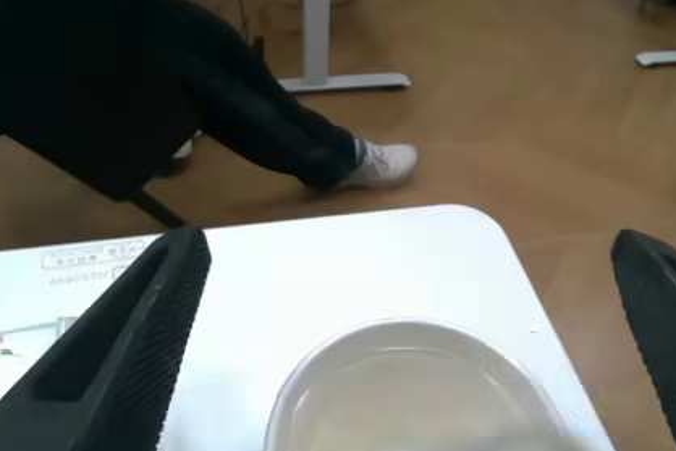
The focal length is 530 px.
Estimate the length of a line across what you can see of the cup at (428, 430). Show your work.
Real span ≈ 7.5 cm
Edges: (267, 429), (565, 431)
Span in pixels = sqrt((565 - 267)^2 + (431 - 429)^2) = 298 px
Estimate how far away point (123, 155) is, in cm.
80.5
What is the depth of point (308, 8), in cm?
137.2
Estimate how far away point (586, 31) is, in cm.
199.6
